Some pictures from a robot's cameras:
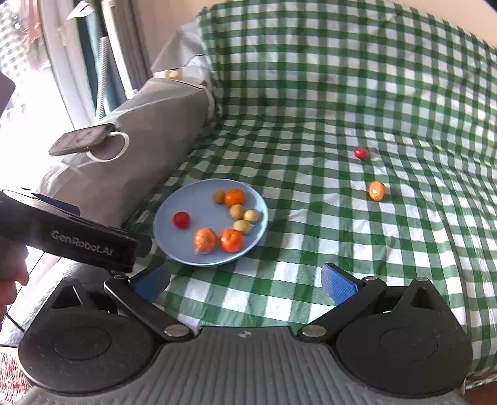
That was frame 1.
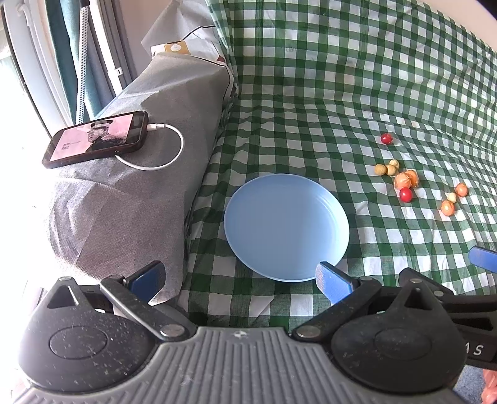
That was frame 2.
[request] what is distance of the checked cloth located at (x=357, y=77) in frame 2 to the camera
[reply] 54.1 centimetres
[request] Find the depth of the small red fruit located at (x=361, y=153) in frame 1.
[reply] 50.1 centimetres
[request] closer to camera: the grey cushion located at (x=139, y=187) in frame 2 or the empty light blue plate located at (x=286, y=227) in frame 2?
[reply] The grey cushion
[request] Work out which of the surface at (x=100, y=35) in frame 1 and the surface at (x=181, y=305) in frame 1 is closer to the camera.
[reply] The surface at (x=181, y=305) in frame 1
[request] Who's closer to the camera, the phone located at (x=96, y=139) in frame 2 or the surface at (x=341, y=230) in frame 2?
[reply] The phone located at (x=96, y=139) in frame 2
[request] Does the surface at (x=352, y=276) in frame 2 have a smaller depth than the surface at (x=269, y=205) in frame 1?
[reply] Yes
